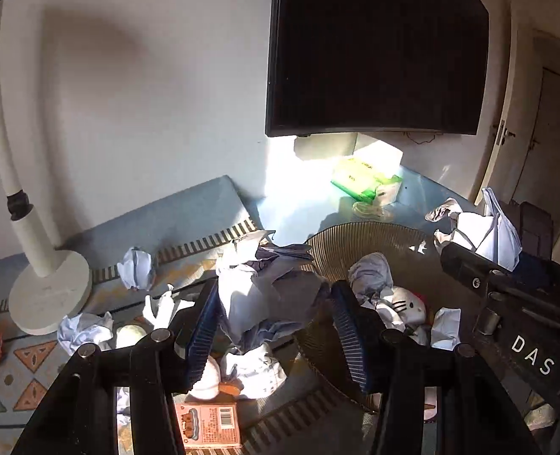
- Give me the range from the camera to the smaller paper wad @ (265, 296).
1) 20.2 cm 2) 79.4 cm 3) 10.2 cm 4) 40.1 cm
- 3
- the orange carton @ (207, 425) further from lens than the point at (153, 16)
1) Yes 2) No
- 2
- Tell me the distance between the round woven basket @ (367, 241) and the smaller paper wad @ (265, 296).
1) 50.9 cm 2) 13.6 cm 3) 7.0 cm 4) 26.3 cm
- 4
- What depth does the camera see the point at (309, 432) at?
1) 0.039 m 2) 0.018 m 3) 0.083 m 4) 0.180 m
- 4
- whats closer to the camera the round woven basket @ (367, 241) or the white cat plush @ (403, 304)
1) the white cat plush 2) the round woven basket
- 1
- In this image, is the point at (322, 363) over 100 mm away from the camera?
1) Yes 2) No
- 1
